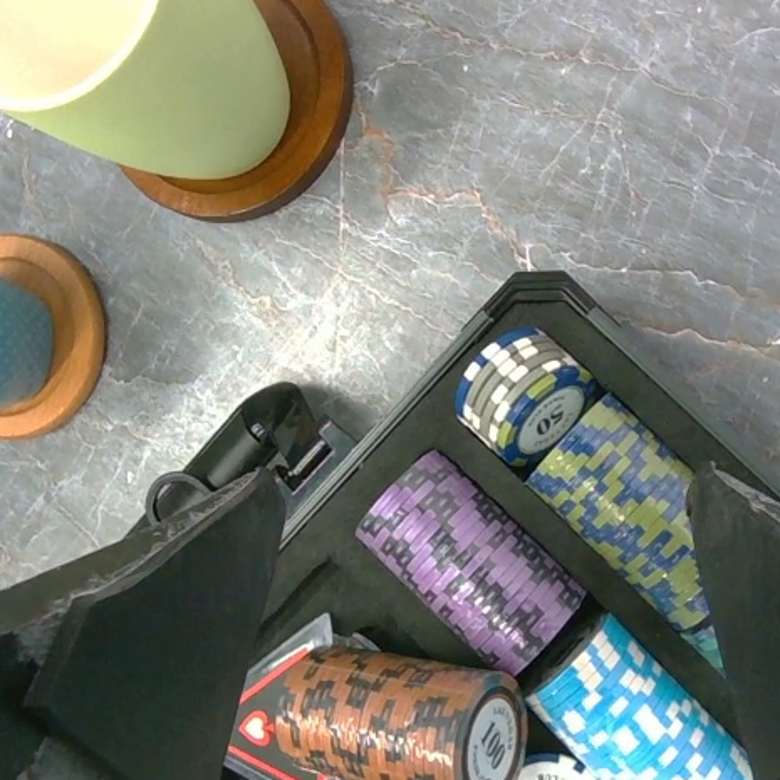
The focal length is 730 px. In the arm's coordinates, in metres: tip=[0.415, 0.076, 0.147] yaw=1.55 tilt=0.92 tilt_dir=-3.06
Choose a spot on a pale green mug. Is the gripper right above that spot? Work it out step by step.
Pale green mug: at (146, 79)
Spot straight below the gripper: (523, 462)
Gap right in the image ≈ -0.101 m
Gap up in the image ≈ 0.110 m
Image right, in the arm's axes = (cos(yaw), sin(yaw)) = (cos(1.55), sin(1.55)) = (0.021, 1.000)
Image up, in the arm's axes = (-sin(yaw), cos(yaw)) = (-1.000, 0.021)
Move = gap right × image right + gap up × image up = -0.101 × (0.021, 1.000) + 0.110 × (-1.000, 0.021) = (-0.112, -0.099) m
New position = tip + move = (0.415, 0.076) + (-0.112, -0.099) = (0.303, -0.023) m
Length of the move = √((-0.112)² + (-0.099)²) = 0.149 m
Lined up (within 0.02 m)? 0.149 ≥ 0.02, so no
